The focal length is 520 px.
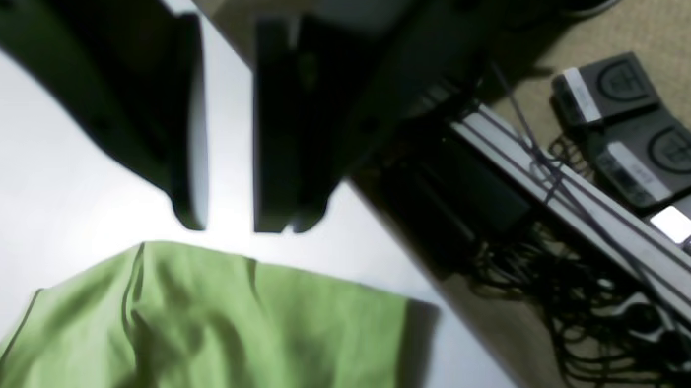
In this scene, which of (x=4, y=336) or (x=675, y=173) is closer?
(x=4, y=336)

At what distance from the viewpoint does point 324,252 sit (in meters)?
0.18

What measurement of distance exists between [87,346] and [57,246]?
0.09 meters

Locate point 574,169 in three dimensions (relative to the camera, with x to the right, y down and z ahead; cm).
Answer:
(32.7, -3.9, 86.8)

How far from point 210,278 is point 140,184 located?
0.08 metres

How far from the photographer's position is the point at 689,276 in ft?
2.46

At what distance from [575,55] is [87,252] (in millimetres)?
873

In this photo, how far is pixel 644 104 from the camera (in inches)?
32.80

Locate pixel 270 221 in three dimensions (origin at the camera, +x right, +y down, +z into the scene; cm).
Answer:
(-1.4, 0.5, 10.3)

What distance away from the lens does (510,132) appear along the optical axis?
91.3 centimetres

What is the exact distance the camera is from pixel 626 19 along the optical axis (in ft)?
2.99

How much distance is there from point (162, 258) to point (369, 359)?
93 mm

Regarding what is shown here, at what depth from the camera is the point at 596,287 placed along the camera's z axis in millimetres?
803

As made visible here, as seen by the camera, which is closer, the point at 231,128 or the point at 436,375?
the point at 436,375

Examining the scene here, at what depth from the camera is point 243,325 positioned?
18.1cm

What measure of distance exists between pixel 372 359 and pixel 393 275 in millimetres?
26

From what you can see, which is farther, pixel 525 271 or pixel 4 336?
pixel 525 271

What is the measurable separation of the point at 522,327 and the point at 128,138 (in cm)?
84.9

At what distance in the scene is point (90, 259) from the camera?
0.25m

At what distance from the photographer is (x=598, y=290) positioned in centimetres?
80.3

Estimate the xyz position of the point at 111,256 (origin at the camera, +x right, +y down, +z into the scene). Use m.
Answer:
(-0.112, 0.032, 0.243)

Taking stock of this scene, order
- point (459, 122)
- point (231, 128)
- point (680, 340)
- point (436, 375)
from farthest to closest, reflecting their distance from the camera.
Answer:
point (459, 122), point (680, 340), point (231, 128), point (436, 375)

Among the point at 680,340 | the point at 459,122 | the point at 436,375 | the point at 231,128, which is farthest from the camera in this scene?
the point at 459,122
